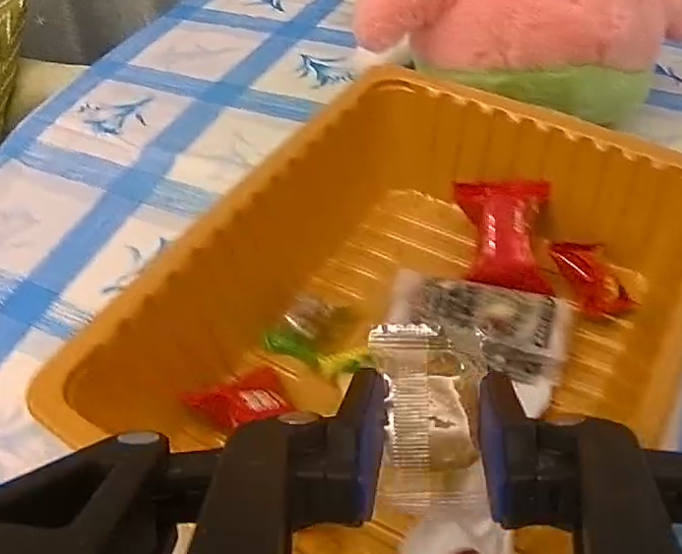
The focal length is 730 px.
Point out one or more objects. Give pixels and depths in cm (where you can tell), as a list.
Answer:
- clear-wrapped snack (430, 407)
- orange tray (247, 214): 33.6 cm

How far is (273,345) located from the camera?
0.35 meters

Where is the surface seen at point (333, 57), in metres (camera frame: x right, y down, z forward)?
(-0.008, -0.170, 0.556)

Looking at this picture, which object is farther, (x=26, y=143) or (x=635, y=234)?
(x=26, y=143)

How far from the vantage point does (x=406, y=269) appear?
358 mm

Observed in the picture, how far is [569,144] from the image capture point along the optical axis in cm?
36.0

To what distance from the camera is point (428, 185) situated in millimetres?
417

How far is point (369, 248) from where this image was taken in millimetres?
398

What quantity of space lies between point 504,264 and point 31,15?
100.5 centimetres

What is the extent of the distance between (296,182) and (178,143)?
155mm

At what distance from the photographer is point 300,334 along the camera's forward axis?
343mm

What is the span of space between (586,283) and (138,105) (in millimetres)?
344

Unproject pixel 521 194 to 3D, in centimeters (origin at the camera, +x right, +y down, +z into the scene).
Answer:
(9.4, -4.3, 37.3)

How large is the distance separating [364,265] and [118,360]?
149 mm

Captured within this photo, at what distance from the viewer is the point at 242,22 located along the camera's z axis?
0.61 meters

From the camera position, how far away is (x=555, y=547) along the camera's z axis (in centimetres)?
25.3

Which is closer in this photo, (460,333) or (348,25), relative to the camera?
(460,333)

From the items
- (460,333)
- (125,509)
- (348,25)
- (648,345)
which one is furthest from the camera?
(348,25)
